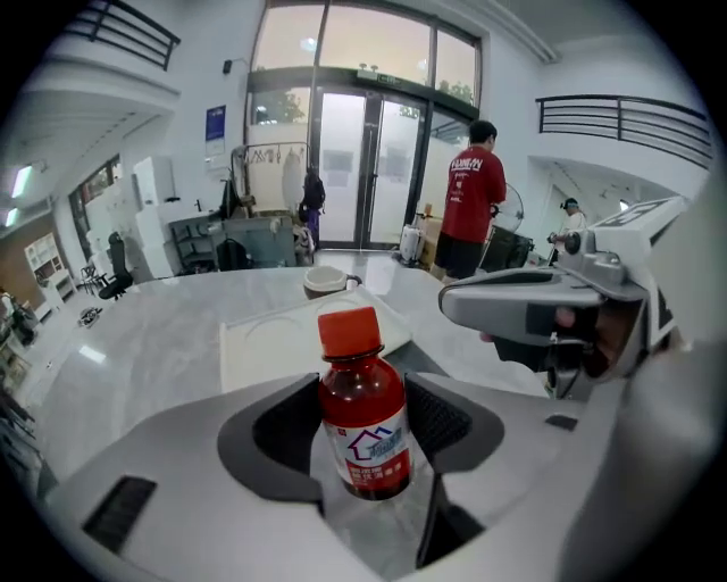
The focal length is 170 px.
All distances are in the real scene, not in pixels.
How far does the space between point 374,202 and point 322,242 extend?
105.5 centimetres

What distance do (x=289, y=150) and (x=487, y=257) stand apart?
11.142 feet

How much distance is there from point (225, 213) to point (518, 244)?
430.6cm

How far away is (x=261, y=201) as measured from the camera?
213.0cm

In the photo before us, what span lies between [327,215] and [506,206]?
2.586 meters

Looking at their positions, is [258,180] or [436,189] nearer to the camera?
[258,180]

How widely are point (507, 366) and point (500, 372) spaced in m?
0.031

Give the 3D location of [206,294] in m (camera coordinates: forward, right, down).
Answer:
(0.379, -0.426, 0.010)

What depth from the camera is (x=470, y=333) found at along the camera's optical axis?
0.353 metres

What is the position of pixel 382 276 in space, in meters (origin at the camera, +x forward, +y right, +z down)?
(0.541, 0.065, -0.046)

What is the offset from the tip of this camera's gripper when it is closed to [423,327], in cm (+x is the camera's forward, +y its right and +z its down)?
(24.8, 12.6, 2.7)

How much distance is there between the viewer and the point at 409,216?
2.708 m

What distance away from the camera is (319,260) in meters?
2.420

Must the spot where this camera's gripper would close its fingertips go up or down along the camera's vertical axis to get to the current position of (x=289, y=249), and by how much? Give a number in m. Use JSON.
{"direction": "up", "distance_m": 0.567}

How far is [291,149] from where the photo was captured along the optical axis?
1.702 metres

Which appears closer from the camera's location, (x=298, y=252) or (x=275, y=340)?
(x=275, y=340)

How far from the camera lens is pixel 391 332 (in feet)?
0.799

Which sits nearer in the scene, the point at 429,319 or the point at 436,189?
the point at 429,319

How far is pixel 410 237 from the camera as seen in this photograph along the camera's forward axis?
7.602 feet

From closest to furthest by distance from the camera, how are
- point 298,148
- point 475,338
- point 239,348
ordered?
1. point 239,348
2. point 475,338
3. point 298,148

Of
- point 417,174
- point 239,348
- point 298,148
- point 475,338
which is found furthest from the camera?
point 417,174

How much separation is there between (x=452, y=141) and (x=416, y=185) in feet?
3.363

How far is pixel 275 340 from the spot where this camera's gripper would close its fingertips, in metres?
0.149

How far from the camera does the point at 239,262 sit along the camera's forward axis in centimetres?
162.4

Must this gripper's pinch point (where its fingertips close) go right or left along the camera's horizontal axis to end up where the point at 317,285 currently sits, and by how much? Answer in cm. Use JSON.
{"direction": "left", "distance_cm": 9.8}

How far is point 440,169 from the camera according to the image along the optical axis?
7.668 feet

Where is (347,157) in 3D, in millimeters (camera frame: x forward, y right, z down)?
(2087, -207, -1905)
